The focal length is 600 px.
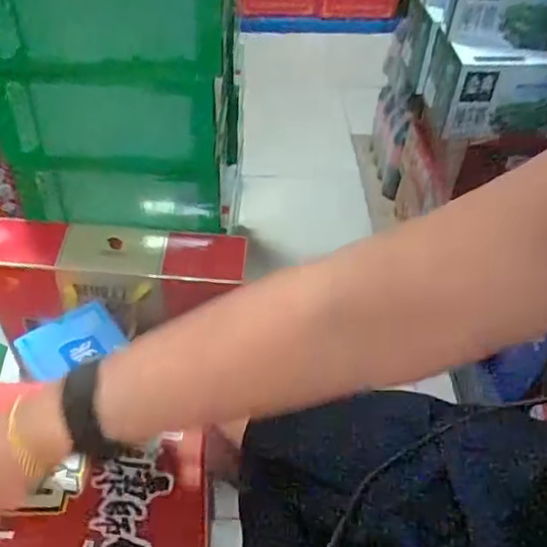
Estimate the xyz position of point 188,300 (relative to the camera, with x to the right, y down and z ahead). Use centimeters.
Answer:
(-13.8, 4.4, 95.0)

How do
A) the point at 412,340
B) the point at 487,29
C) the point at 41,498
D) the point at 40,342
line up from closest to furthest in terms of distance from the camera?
1. the point at 412,340
2. the point at 41,498
3. the point at 40,342
4. the point at 487,29

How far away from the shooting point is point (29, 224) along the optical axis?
3.272ft

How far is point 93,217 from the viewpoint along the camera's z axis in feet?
3.560

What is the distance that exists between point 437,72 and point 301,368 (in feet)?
3.397

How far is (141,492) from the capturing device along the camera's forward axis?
43.0 centimetres

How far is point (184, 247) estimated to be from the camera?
108.9cm

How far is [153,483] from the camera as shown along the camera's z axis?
435 mm

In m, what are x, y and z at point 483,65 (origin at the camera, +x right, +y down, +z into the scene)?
(0.349, -0.347, 1.050)

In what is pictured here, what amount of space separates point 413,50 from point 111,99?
72.8cm

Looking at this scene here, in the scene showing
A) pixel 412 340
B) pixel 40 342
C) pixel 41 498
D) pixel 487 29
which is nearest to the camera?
pixel 412 340

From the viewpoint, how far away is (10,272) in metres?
0.967

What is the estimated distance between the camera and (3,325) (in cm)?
103.8

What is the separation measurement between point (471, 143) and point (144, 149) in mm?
609

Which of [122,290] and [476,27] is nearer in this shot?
[122,290]

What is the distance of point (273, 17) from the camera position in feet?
6.887

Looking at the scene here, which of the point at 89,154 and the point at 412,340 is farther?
the point at 89,154

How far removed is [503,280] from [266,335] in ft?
0.421

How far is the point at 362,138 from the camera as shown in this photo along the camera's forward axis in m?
1.915

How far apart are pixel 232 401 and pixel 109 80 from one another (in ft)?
2.071

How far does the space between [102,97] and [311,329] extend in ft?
2.178

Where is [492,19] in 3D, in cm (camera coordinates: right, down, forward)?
(35.6, -41.5, 103.2)

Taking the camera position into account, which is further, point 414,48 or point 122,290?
point 414,48
